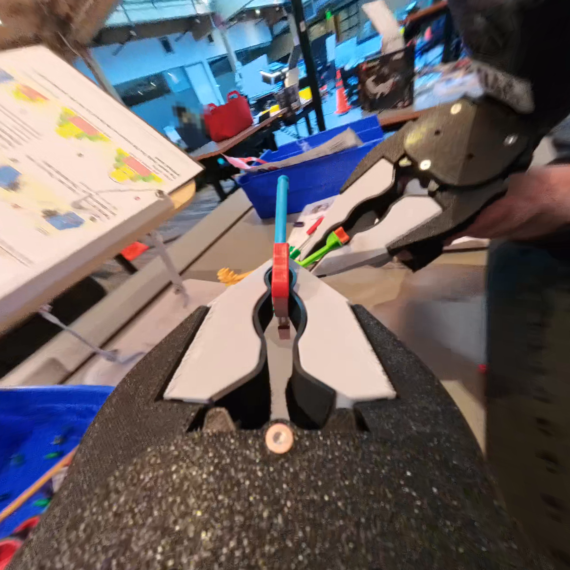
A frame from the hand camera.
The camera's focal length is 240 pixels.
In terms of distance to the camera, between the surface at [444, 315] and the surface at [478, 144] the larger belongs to the surface at [444, 315].
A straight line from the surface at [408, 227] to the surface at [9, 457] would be 0.51 meters long.
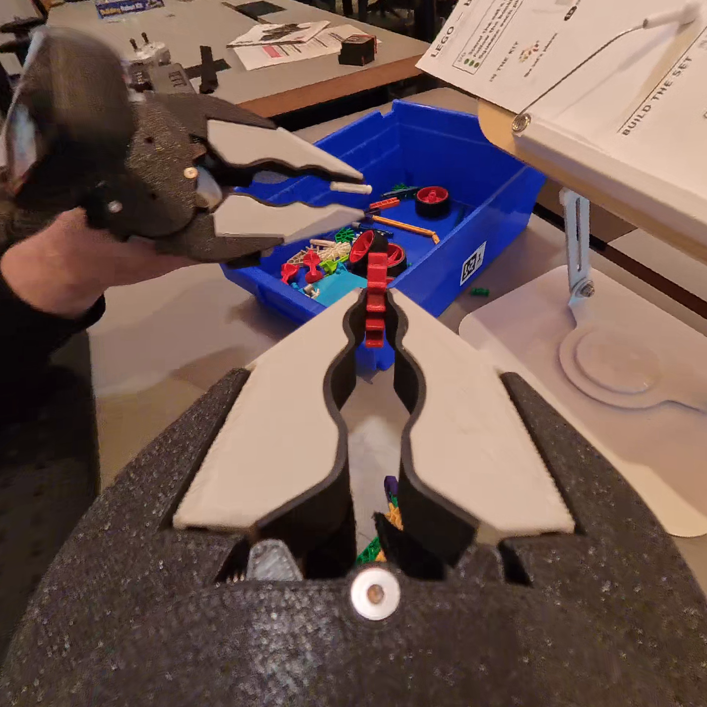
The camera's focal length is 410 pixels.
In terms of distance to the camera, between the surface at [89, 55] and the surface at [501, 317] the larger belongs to the surface at [501, 317].
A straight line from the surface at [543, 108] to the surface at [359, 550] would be 0.31 meters long.
